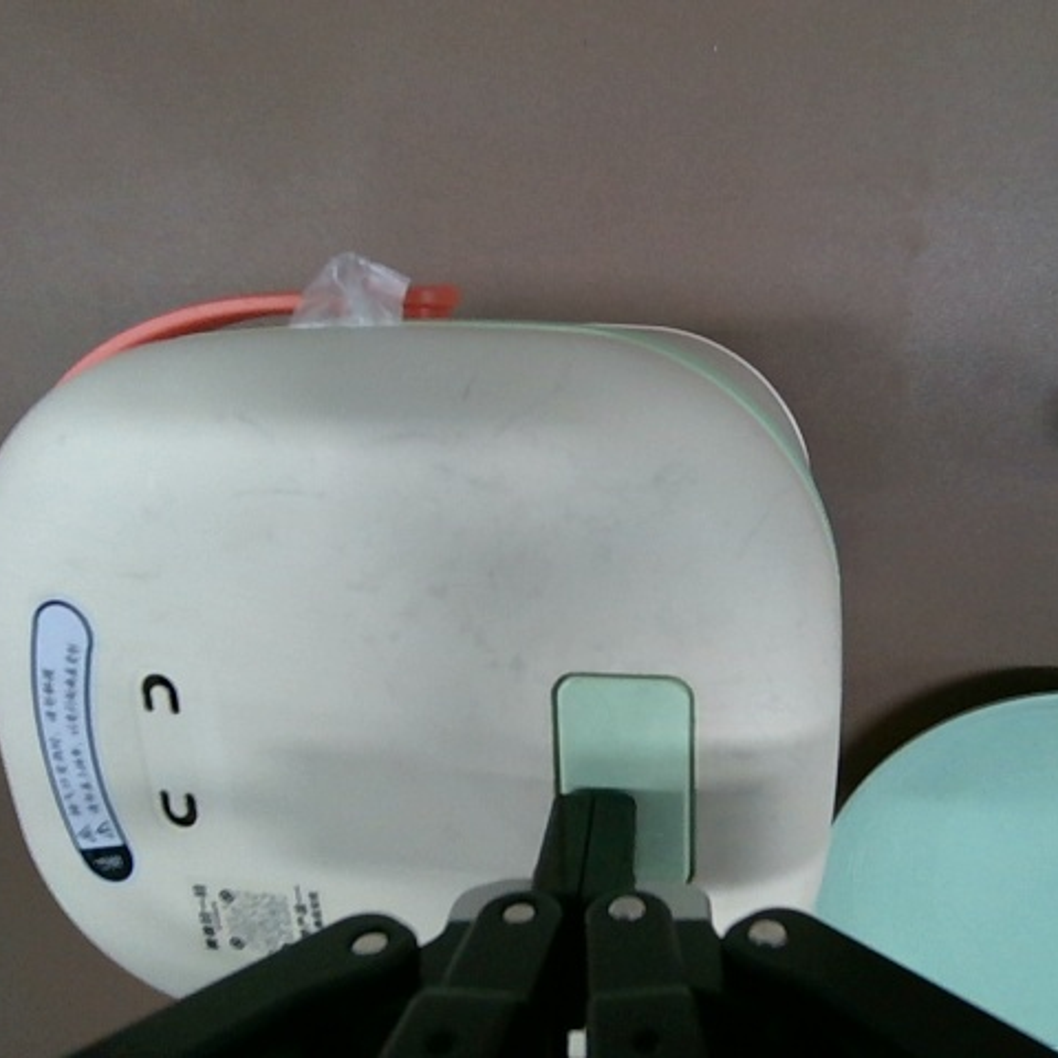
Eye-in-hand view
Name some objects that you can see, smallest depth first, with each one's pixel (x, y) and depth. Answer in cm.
1. clear plastic bag: [351, 289], 16.8 cm
2. red plastic object: [422, 300], 18.2 cm

